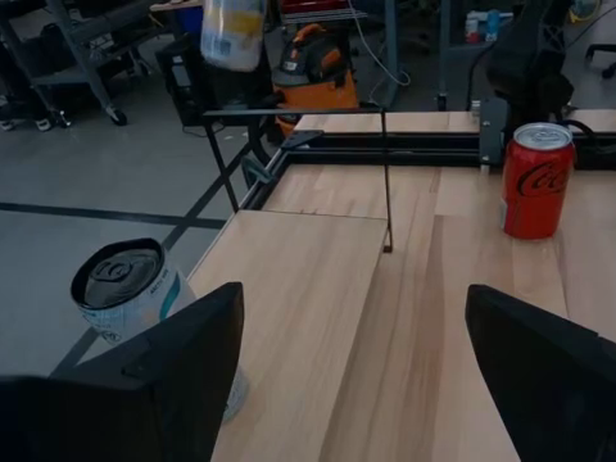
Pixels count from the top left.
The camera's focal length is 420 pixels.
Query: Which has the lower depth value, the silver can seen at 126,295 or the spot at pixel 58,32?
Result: The silver can seen at 126,295.
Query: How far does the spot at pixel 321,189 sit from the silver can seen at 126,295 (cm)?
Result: 43.1 centimetres.
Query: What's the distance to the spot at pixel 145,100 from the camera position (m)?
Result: 3.861 metres.
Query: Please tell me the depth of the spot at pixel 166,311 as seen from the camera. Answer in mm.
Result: 241 millimetres.
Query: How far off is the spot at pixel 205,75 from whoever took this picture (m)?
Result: 2.891 metres.
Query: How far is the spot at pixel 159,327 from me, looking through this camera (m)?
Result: 0.077 metres.
